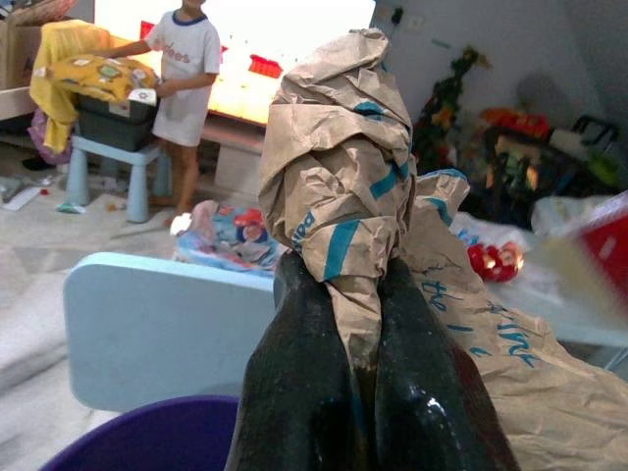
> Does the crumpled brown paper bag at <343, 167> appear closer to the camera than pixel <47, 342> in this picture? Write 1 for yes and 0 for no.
1
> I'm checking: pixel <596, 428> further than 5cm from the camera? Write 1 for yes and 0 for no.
1
